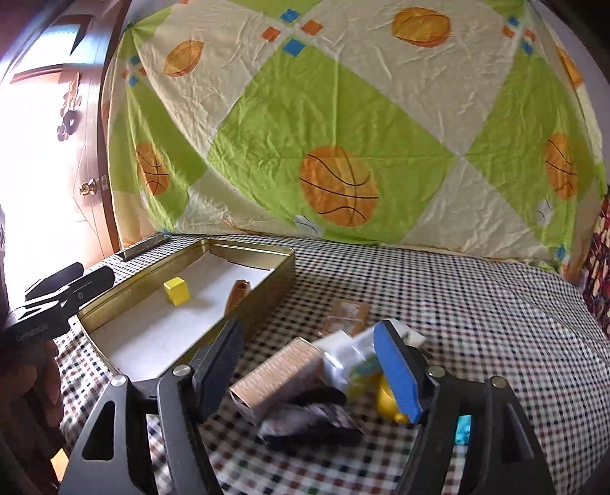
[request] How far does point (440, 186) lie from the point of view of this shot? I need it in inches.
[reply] Point (440, 186) sits about 14.8 inches away.
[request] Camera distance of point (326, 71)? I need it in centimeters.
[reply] I'd estimate 33.6 centimeters.
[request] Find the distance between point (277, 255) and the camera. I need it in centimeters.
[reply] Point (277, 255) sits about 36.8 centimeters away.
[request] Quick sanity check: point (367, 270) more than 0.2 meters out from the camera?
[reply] yes
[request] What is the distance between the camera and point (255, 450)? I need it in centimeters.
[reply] Roughly 13.0 centimeters from the viewpoint.
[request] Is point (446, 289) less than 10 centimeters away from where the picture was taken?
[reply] no
